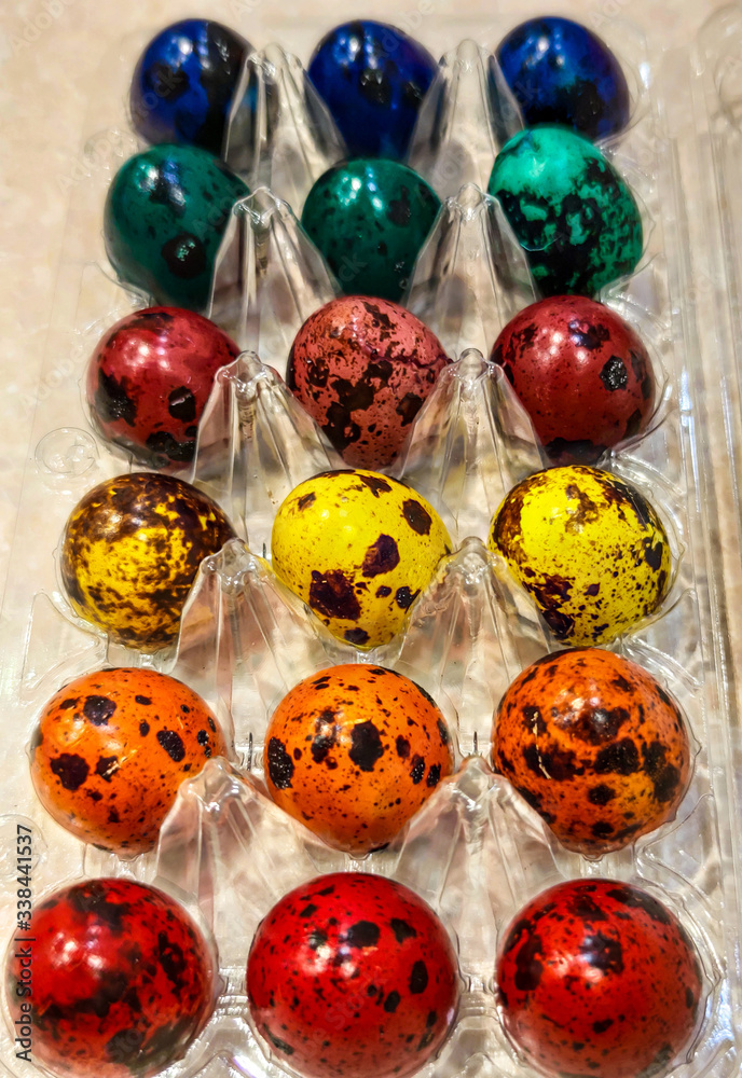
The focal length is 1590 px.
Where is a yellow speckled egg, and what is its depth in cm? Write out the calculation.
Location: (584, 551)
Edge pixels: (521, 484), (644, 616)
Size in pixels = sqrt((644 - 521)^2 + (616 - 484)^2) = 180 px
Actual size: about 2.7 cm
Depth = focal length * actual size / size in pixels = 1590 * 2.7 / 180 = 23.9 cm
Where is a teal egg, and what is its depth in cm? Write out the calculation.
Location: (566, 210)
Edge pixels: (521, 133), (609, 281)
Size in pixels = sqrt((609 - 521)^2 + (281 - 133)^2) = 172 px
Actual size: about 3.0 cm
Depth = focal length * actual size / size in pixels = 1590 * 3.0 / 172 = 27.7 cm
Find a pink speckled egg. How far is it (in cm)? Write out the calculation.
Location: (363, 375)
Edge pixels: (359, 295), (368, 466)
Size in pixels = sqrt((368 - 359)^2 + (466 - 295)^2) = 171 px
Actual size: about 2.7 cm
Depth = focal length * actual size / size in pixels = 1590 * 2.7 / 171 = 25.1 cm
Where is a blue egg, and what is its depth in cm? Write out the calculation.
Location: (188, 84)
Edge pixels: (163, 141), (214, 23)
Size in pixels = sqrt((214 - 163)^2 + (141 - 23)^2) = 129 px
Actual size: about 2.4 cm
Depth = focal length * actual size / size in pixels = 1590 * 2.4 / 129 = 29.6 cm
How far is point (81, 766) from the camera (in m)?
0.218
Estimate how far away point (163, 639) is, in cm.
24.6
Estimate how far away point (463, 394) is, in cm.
24.9
